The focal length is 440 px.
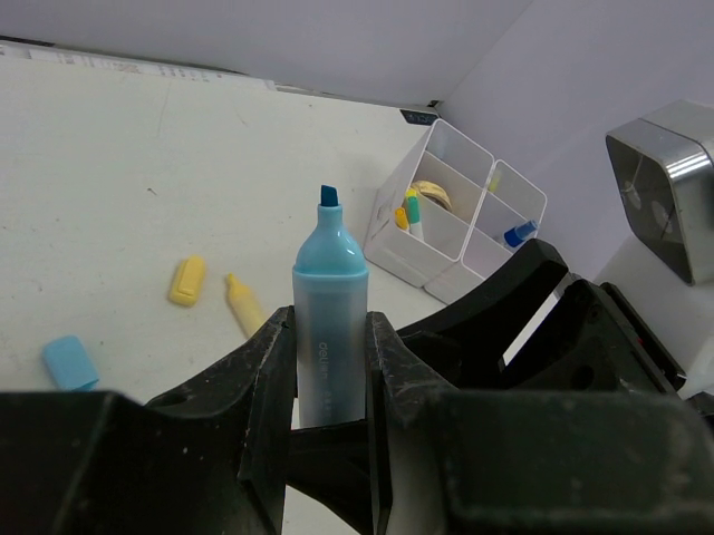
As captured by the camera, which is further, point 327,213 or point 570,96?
point 570,96

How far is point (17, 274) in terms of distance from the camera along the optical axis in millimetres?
332

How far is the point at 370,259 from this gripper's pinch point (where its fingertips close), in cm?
39.5

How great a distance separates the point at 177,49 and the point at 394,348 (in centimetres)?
58.4

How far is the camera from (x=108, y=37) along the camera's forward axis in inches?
19.67

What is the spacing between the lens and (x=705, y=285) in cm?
12.6

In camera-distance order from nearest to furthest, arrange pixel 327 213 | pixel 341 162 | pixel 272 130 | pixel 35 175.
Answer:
pixel 327 213
pixel 35 175
pixel 272 130
pixel 341 162

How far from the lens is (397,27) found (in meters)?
0.68

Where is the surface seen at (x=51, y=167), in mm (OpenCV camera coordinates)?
(-267, -94, 390)

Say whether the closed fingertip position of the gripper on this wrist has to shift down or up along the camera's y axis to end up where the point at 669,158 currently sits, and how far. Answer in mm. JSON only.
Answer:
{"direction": "up", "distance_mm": 46}

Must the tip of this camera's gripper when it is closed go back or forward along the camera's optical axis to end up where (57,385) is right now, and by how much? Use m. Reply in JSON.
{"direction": "forward", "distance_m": 0.161}

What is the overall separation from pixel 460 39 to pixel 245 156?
0.48 m

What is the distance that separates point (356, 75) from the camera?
2.400ft

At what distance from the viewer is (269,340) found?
0.11 meters

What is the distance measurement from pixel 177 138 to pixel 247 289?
198 millimetres

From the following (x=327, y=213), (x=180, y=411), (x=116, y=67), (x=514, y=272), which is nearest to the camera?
(x=180, y=411)

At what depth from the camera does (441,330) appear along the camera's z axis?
16.9cm

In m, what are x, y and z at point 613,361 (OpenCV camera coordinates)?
(0.068, 0.023, 0.112)

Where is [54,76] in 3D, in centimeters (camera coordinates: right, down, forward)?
(-29.9, -19.9, 44.0)

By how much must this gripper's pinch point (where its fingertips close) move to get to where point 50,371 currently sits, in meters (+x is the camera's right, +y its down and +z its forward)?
(-0.208, 0.055, 0.161)

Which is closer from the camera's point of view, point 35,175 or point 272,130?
point 35,175

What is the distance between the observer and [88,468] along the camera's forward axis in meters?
0.04

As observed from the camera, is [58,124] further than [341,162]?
No

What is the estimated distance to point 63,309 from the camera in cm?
33.7

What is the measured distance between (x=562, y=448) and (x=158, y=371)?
36.8 cm

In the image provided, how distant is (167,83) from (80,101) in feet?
0.36

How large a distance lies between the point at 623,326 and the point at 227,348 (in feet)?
1.08
